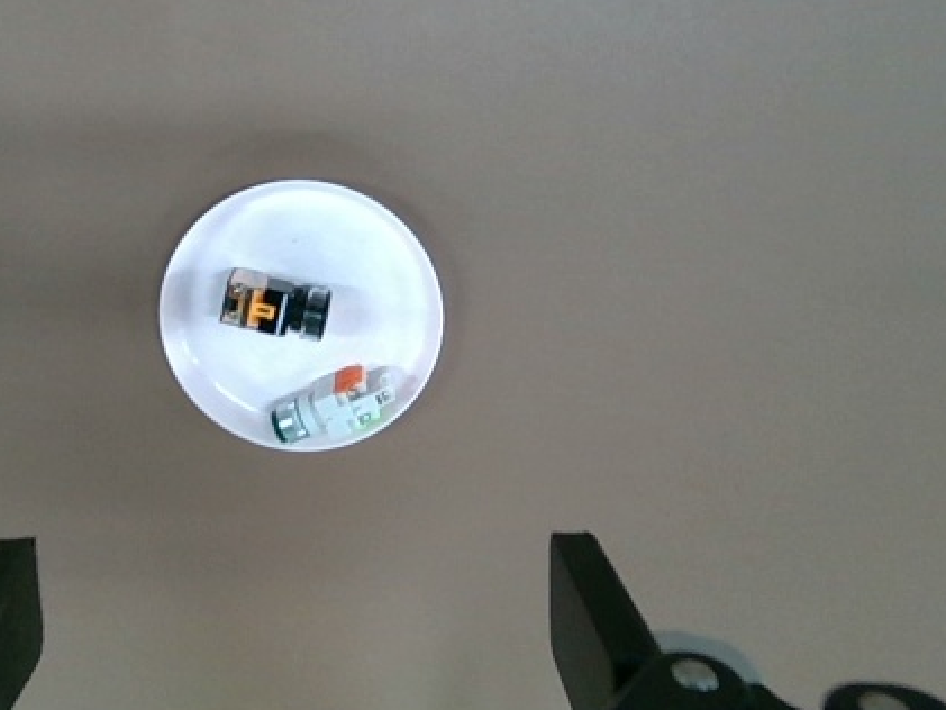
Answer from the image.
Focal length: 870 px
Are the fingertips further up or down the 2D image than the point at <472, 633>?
Up.
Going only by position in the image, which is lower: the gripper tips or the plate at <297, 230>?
The gripper tips.
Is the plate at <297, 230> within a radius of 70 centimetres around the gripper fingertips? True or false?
True.
